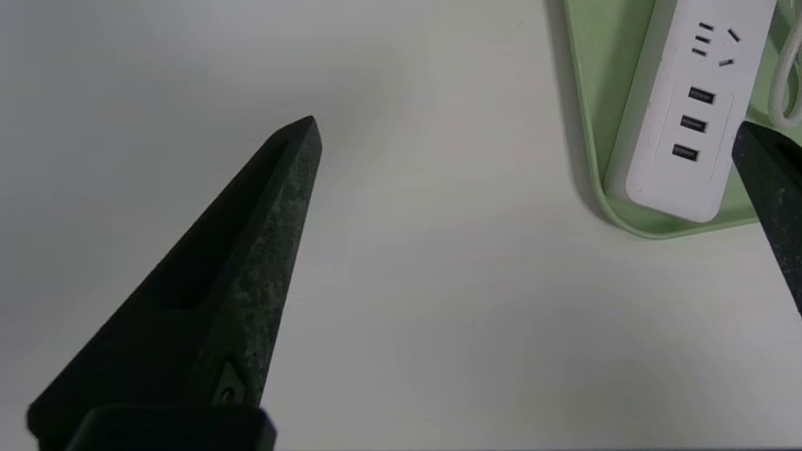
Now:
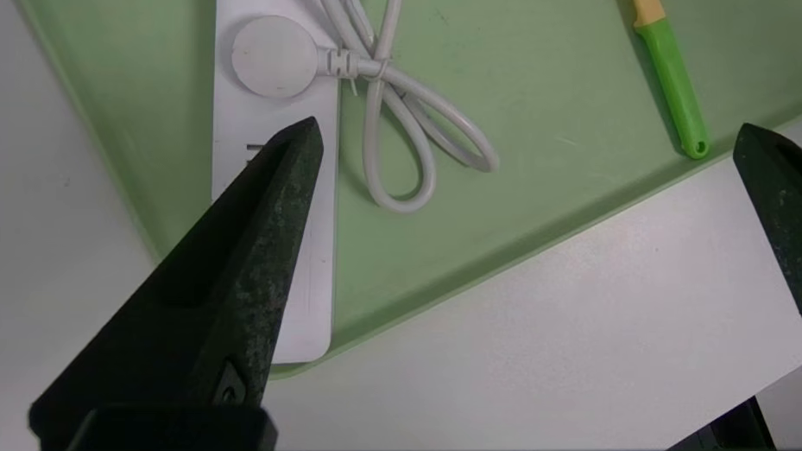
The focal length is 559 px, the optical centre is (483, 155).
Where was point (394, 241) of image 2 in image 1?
hidden
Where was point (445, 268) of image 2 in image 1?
hidden
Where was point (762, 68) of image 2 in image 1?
out of view
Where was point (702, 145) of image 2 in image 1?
out of view
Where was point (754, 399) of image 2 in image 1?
out of view
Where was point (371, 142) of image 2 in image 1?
[793, 50]
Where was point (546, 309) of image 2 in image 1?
out of view
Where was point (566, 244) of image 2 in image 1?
out of view
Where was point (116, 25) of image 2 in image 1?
out of view
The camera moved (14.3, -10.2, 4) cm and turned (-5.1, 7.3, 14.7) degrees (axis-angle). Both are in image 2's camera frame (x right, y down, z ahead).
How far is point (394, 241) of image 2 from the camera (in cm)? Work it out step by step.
In image 1: hidden, so can't triangulate
Depth by eye ≈ 27.0 cm
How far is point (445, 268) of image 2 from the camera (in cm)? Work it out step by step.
In image 1: hidden, so can't triangulate
Depth by eye ≈ 27.7 cm
